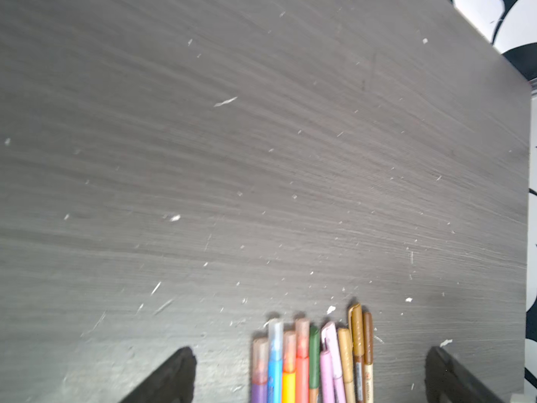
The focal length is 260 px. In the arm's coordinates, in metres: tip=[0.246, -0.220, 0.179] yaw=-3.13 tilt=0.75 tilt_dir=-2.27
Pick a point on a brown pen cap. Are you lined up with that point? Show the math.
Brown pen cap: at (355, 310)
Where the gripper would land if lowered vertically: (210, 290)
Error right in the picture ≈ 0.164 m
Error up in the picture ≈ -0.037 m
Picture right, in the arm's axes = (cos(yaw), sin(yaw)) = (cos(-3.13), sin(-3.13)) = (-1.000, -0.012)
Picture up, in the arm's axes = (-sin(yaw), cos(yaw)) = (0.012, -1.000)
Move = error right × picture right + error up × picture up = 0.164 × (-1.000, -0.012) + (-0.037) × (0.012, -1.000) = (-0.164, 0.035) m
New position = tip + move = (0.246, -0.220) + (-0.164, 0.035) = (0.082, -0.185) m
Length of the move = √((-0.164)² + 0.035²) = 0.168 m
Lined up (within 0.02 m)? 0.168 ≥ 0.02, so no
